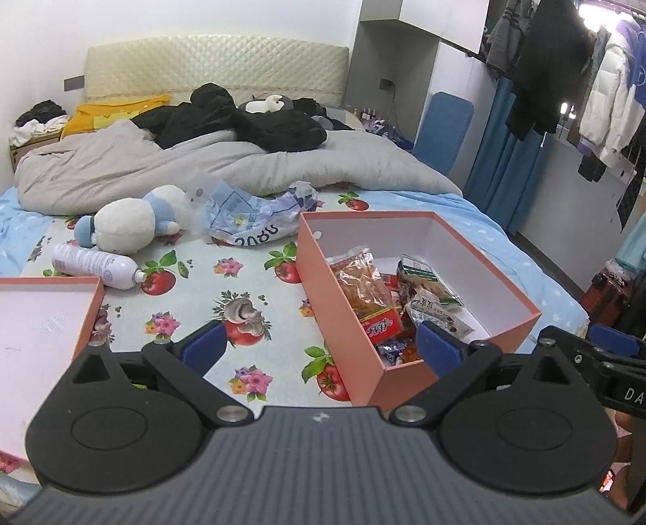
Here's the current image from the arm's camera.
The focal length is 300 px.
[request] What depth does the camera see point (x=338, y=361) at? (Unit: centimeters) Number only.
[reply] 41.0
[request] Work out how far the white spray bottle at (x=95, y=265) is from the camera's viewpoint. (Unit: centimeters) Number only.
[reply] 42.6
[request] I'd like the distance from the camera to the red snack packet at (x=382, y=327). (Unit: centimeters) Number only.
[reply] 43.4
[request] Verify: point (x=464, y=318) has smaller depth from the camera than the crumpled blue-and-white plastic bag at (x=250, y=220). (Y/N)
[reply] Y
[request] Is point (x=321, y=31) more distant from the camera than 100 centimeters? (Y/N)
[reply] Y
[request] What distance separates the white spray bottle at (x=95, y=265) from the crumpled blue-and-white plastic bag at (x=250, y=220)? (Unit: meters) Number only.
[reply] 0.347
